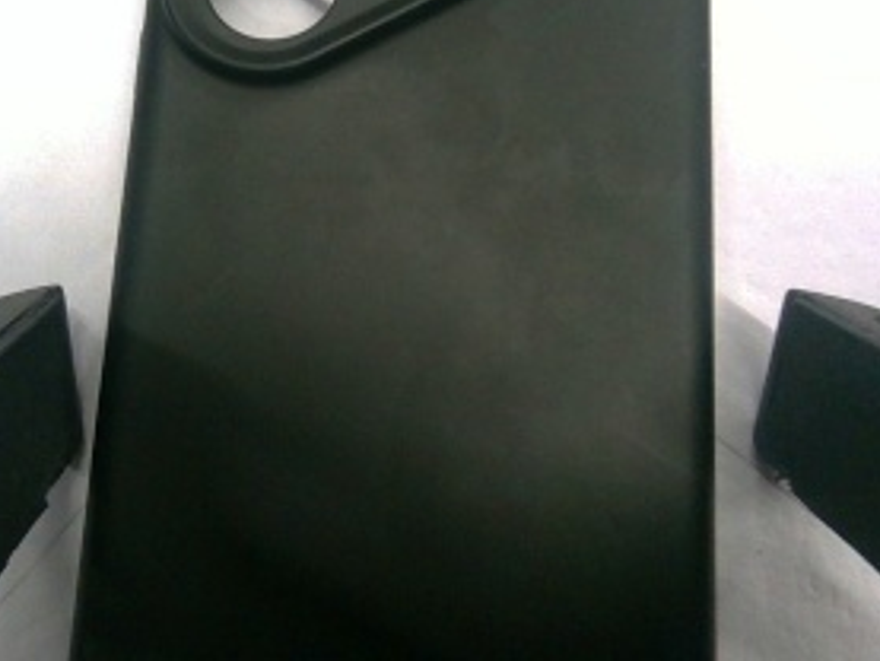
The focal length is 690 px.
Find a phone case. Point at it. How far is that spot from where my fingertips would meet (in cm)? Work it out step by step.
Where the fingertips would meet: pixel (406, 319), depth ≈ 11.2 cm
Phone case: pixel (411, 293), depth ≈ 8.7 cm
Ahead = object depth − fingertip depth = 8.7 − 11.2 = -2.5 cm
Right of the fingertips ≈ -0.1 cm
Down from the fingertips ≈ -0.5 cm
Straight-line distance = √(ahead² + right² + down²) = √((-2.5)² + (-0.1)² + (-0.5)²) = 2.6 cm
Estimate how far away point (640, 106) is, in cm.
9.0
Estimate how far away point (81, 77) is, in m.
0.102
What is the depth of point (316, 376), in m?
0.087
